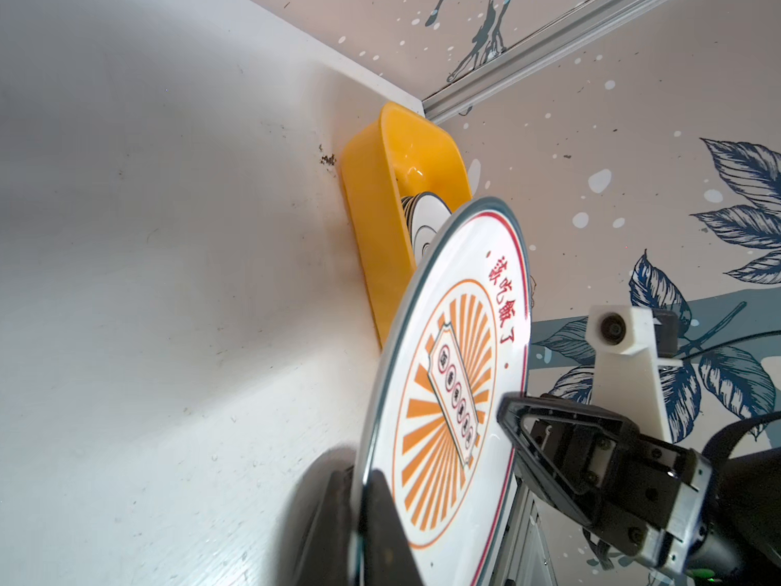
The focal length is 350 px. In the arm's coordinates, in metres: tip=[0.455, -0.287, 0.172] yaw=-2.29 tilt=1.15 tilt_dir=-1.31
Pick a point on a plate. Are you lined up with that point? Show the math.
Plate: pixel (453, 361)
Going straight down, the gripper lands at: (122, 469)
Offset right in the picture ~ 0.062 m
Offset up in the picture ~ 0.041 m
Picture right, in the arm's axes = (cos(yaw), sin(yaw)) = (cos(-2.29), sin(-2.29)) = (-0.659, -0.752)
Picture up, in the arm's axes = (-sin(yaw), cos(yaw)) = (0.752, -0.659)
Move = offset right * picture right + offset up * picture up = 0.062 * (-0.659, -0.752) + 0.041 * (0.752, -0.659) = (-0.010, -0.074) m
Target = tip + move = (0.455, -0.287) + (-0.010, -0.074) = (0.445, -0.361) m
Length of the move = sqrt((-0.010)**2 + (-0.074)**2) = 0.075 m
Lined up (within 0.02 m)? 0.075 >= 0.02, so no
